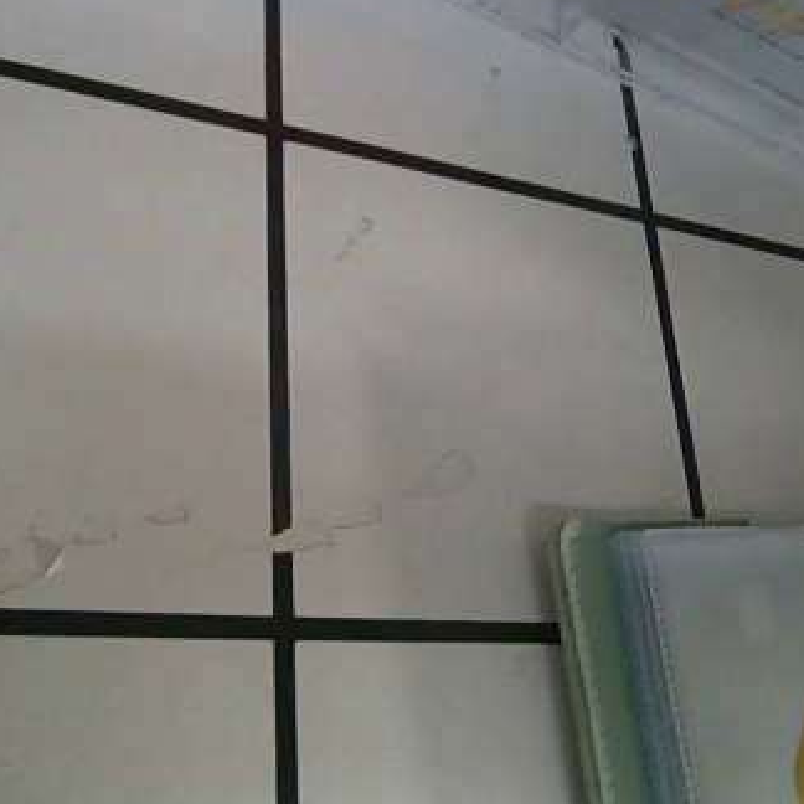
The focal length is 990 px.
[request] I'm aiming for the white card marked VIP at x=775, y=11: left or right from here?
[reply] With the gripper as reference, the white card marked VIP at x=775, y=11 sits to the right.
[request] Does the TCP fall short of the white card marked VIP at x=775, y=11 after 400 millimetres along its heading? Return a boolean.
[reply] False
